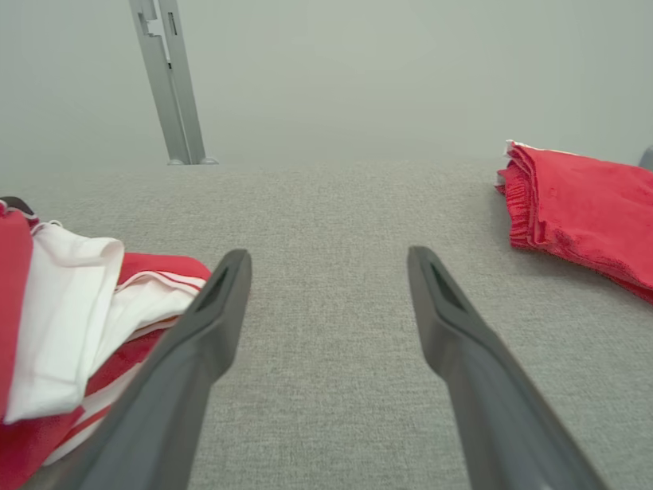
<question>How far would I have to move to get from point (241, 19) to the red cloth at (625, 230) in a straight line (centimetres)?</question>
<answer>63.2</answer>
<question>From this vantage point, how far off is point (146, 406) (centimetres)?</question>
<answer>6.5</answer>
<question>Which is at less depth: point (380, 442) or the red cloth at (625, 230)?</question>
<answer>point (380, 442)</answer>
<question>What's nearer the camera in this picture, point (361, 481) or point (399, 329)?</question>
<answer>point (361, 481)</answer>
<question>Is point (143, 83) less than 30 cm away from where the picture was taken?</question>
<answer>No</answer>
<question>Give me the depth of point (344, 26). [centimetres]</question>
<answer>66.2</answer>
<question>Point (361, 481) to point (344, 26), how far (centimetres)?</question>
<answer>68.4</answer>
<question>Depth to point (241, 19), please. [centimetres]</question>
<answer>64.5</answer>
